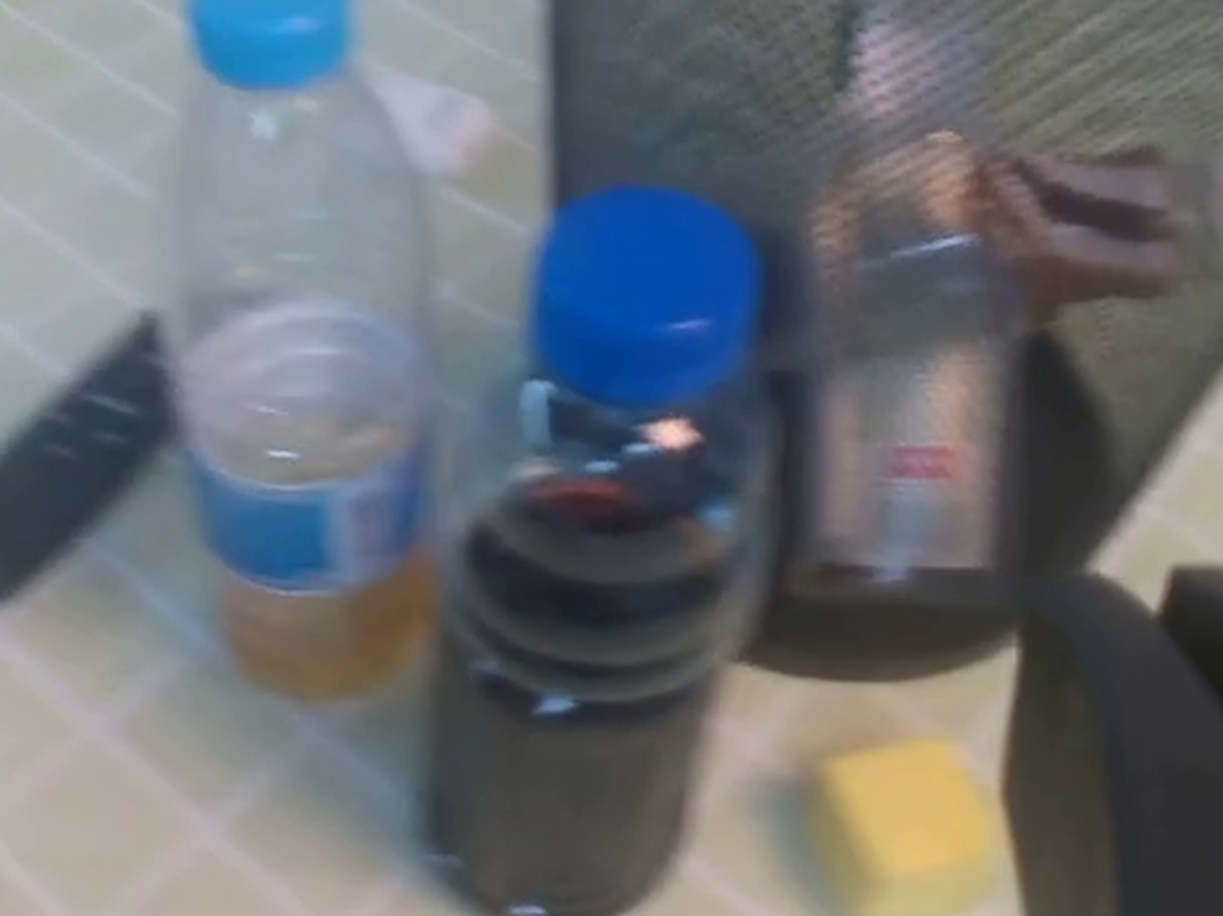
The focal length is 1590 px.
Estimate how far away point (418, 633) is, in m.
0.461
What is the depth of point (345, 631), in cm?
43.8
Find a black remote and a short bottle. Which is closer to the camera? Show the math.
Black remote: at (14, 515), depth ≈ 48.9 cm
Short bottle: at (300, 279), depth ≈ 34.1 cm
Comparison: 34.1 < 48.9
Closer: short bottle
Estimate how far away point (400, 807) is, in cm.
44.2
